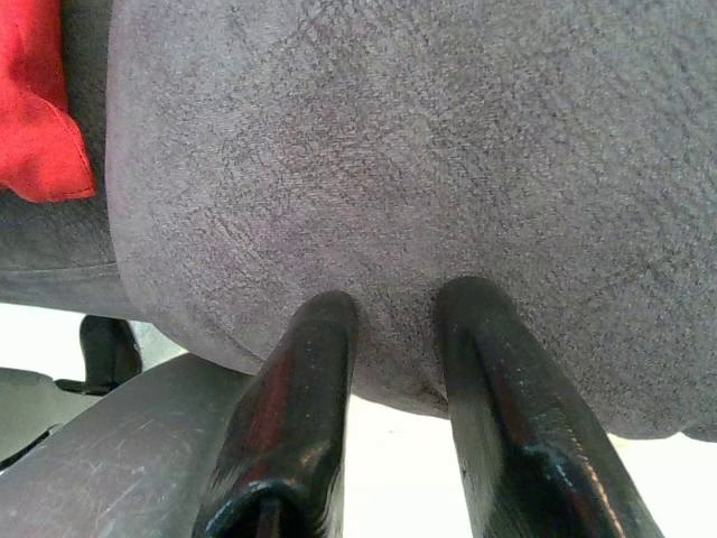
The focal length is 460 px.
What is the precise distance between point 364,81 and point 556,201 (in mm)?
44

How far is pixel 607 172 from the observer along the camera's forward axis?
0.084 metres

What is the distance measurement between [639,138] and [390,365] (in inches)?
2.78

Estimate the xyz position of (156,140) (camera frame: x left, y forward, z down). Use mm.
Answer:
(50, 113, -31)

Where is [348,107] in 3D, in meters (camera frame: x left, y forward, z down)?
(0.001, 0.092, -0.032)

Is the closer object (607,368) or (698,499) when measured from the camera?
(607,368)

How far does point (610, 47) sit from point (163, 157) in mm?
99

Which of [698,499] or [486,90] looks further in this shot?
[698,499]

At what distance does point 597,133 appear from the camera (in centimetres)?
8.2

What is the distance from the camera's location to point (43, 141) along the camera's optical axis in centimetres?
15.4

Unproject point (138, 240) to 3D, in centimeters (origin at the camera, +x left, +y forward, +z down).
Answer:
(6.2, 12.9, -0.6)

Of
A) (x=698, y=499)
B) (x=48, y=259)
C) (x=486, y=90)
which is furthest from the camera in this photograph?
(x=698, y=499)

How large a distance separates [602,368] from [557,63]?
6.2cm

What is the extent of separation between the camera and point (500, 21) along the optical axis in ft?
0.261

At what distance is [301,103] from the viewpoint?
95mm

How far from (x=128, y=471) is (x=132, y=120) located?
104mm

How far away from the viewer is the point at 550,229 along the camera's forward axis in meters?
0.089

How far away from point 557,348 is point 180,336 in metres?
0.107

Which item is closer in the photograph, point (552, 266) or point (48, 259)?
point (552, 266)

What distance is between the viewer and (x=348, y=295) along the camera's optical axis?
0.098m

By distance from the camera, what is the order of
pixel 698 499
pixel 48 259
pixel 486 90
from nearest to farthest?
pixel 486 90, pixel 48 259, pixel 698 499

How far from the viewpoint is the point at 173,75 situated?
106 mm

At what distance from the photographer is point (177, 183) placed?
11.2 cm
